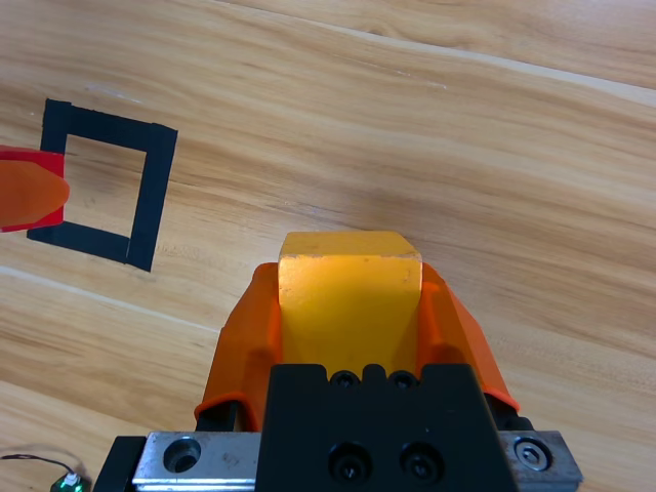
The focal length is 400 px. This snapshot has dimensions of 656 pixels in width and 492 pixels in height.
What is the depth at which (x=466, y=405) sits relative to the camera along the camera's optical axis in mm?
74

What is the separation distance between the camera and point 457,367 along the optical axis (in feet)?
0.274

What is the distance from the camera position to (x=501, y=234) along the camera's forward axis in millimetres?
256

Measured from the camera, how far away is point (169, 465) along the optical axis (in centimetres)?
7.6

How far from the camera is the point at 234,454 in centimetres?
7.5

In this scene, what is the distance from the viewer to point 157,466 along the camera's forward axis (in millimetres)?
74

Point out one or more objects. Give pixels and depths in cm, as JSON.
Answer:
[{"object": "tape rectangle", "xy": [150, 196], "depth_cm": 28.3}, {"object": "yellow cube", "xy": [350, 282], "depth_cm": 12.3}]

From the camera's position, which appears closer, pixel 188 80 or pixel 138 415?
pixel 188 80

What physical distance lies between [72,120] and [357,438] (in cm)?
31.3

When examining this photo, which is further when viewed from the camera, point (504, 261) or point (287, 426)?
point (504, 261)

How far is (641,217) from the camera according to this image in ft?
0.801

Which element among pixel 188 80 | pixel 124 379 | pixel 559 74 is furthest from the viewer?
pixel 124 379

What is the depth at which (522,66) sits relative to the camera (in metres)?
0.242

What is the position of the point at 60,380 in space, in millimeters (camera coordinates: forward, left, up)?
(309, 208, -98)

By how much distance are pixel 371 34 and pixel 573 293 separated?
0.209 m

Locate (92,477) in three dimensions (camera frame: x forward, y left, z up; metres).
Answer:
(0.315, 0.187, -0.177)

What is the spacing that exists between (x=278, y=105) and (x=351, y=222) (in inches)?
3.60

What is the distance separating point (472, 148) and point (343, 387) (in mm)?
215
